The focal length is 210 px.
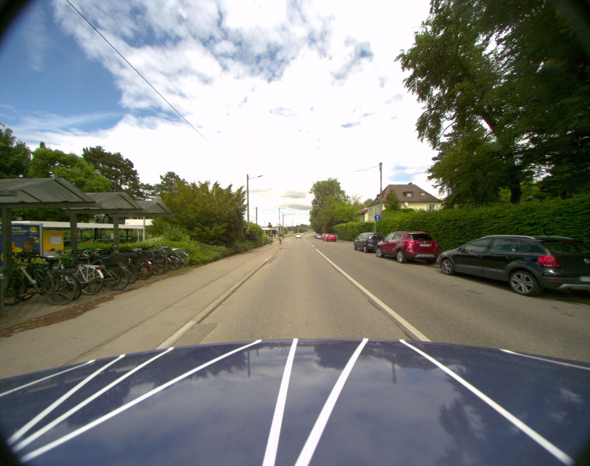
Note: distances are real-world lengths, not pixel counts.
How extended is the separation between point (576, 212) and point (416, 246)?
190 inches

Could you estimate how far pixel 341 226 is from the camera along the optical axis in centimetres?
4332

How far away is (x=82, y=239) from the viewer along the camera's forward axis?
20.9 m

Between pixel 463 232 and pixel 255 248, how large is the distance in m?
17.4

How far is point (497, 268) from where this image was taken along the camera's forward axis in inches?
227

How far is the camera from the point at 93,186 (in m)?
29.3

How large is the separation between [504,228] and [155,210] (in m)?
14.3

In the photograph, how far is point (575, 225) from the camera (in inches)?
266

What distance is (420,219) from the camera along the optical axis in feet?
48.8

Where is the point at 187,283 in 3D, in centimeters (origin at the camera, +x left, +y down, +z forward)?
(374, 166, 710)

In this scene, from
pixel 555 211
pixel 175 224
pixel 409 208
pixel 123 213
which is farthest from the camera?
pixel 409 208

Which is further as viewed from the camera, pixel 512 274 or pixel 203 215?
pixel 203 215

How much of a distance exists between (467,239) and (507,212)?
2.14m

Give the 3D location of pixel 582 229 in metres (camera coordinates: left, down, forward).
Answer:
(-9.13, -0.18, 6.60)

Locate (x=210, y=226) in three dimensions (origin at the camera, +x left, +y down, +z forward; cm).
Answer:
(563, -61, 1359)

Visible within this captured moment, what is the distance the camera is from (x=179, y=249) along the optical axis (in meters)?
10.0

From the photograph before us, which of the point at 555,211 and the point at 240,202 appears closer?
the point at 555,211

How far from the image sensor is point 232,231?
15030 millimetres

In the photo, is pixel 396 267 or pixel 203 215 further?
pixel 203 215

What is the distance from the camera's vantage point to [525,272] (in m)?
5.00

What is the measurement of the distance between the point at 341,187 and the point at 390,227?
58386 mm

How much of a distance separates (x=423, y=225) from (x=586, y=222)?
7948 mm

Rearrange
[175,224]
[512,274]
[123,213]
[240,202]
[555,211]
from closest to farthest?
1. [512,274]
2. [123,213]
3. [555,211]
4. [175,224]
5. [240,202]
